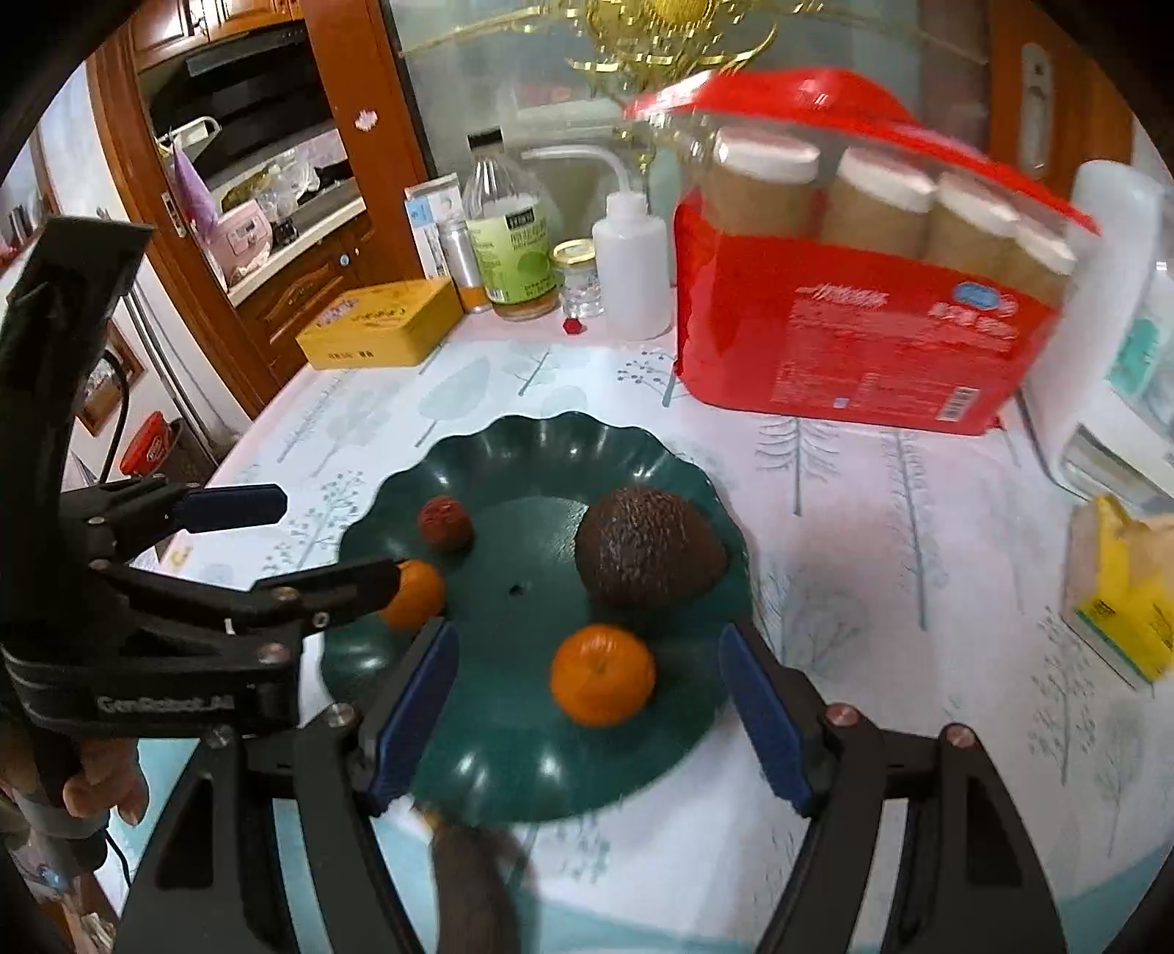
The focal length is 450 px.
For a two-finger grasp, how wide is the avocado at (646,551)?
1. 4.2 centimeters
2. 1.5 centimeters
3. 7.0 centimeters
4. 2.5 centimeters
3
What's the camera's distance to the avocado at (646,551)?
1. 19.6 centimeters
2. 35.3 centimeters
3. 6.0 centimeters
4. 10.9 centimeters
1
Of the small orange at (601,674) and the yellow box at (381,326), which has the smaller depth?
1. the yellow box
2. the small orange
2
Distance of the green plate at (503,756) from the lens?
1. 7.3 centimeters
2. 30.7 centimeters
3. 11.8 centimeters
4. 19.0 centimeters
4
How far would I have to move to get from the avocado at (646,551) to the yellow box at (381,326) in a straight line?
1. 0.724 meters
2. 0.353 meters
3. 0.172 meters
2
